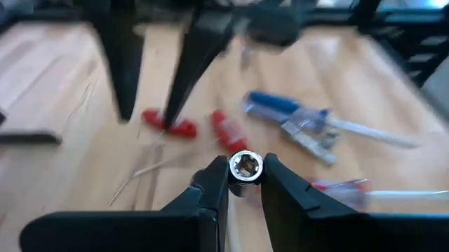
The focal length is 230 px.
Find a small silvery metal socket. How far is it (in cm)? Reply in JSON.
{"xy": [245, 160], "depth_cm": 9.9}
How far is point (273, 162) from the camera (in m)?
0.097
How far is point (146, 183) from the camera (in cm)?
23.4
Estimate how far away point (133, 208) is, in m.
0.216
